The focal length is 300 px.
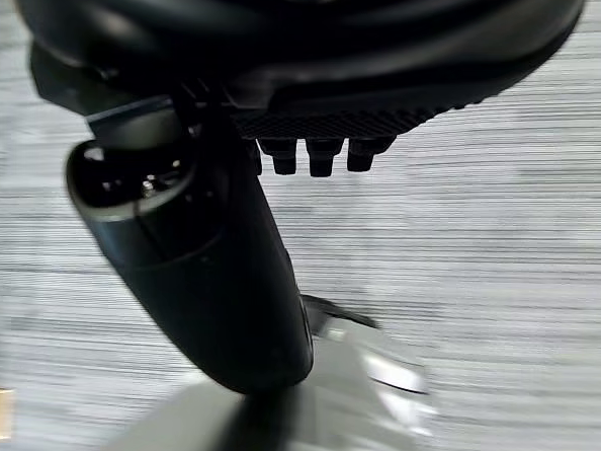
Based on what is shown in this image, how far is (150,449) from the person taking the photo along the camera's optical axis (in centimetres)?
10.3

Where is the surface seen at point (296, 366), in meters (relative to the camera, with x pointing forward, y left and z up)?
(0.082, 0.001, -0.038)

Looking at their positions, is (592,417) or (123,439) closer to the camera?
(123,439)

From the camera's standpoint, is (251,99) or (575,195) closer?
(251,99)

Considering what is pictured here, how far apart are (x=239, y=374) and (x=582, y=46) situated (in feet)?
2.95

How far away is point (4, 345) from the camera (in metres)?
0.67

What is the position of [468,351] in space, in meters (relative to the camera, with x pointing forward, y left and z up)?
(0.576, -0.322, -0.239)

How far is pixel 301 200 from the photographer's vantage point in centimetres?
64.8

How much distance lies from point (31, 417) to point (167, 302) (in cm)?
89.5

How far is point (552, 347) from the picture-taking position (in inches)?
22.14

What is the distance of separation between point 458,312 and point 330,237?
0.29m

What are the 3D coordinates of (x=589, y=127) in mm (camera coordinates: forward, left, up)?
(605, -575, 195)

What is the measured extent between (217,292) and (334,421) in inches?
3.79

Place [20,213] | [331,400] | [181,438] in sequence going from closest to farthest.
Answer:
[181,438] → [331,400] → [20,213]

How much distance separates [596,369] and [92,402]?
998mm

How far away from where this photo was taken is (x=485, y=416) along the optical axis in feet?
1.83

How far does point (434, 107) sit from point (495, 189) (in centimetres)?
65.8

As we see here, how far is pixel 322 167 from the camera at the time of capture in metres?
0.17

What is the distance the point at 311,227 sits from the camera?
638 millimetres

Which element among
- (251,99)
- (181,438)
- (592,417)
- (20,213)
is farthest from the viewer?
(20,213)

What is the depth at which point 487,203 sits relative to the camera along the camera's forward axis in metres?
0.61

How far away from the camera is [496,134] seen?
0.62 metres

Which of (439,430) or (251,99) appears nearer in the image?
(251,99)
